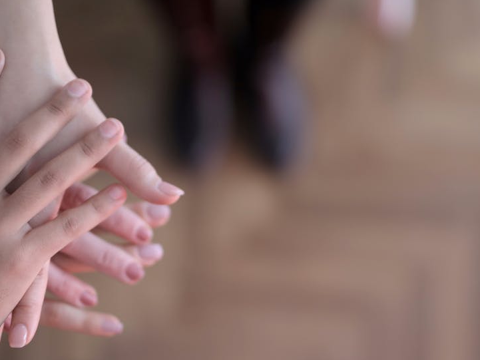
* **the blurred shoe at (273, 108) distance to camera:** 1.6 m
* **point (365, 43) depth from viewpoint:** 1.7 m
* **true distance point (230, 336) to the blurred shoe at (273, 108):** 0.4 m
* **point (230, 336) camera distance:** 1.6 m
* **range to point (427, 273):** 1.6 m
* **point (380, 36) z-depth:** 1.7 m
